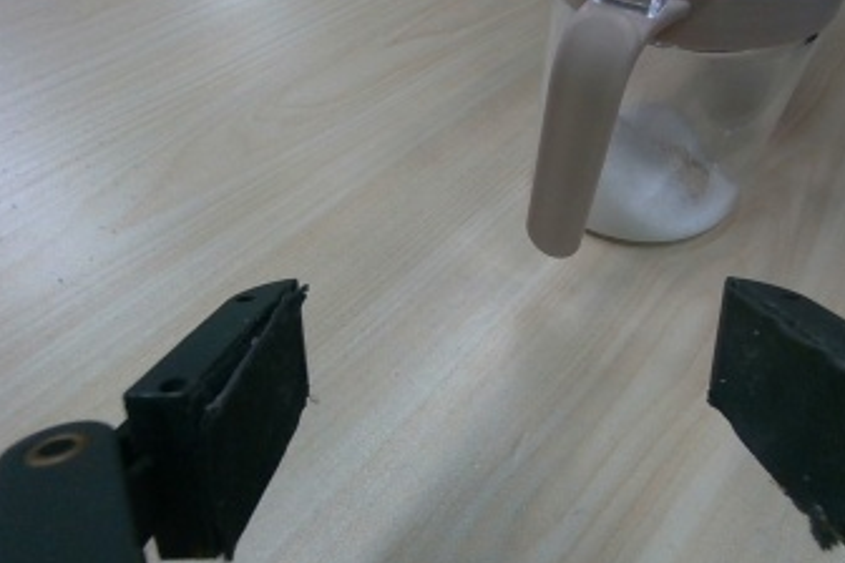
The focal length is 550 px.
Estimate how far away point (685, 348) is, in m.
0.172
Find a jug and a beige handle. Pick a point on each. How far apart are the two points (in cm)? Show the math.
Jug: pixel (680, 43), depth ≈ 13.5 cm
Beige handle: pixel (609, 31), depth ≈ 12.0 cm
Offset in the image plane ≈ 2.2 cm
Depth offset = 13.5 - 12.0 = 1.5 cm
Straight-line distance = √(offset in the image plane² + depth offset²) = √(2.2² + 1.5²) = 2.7 cm
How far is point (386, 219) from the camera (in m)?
0.205
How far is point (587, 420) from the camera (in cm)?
15.7
